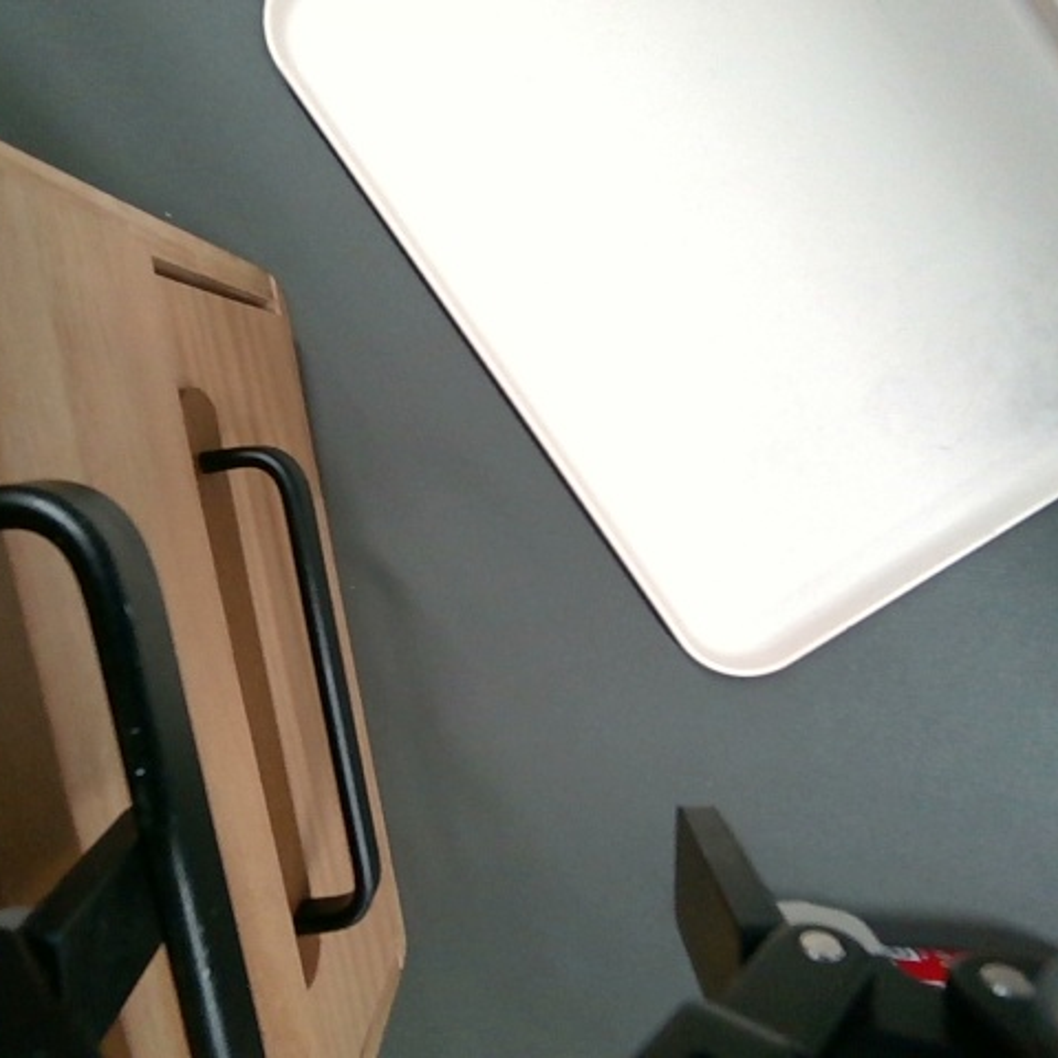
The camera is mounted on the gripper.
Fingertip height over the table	257 mm.
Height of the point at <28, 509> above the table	279 mm.
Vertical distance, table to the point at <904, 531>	0 mm.
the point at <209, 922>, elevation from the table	281 mm.
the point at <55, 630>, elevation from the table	254 mm.
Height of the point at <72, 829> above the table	263 mm.
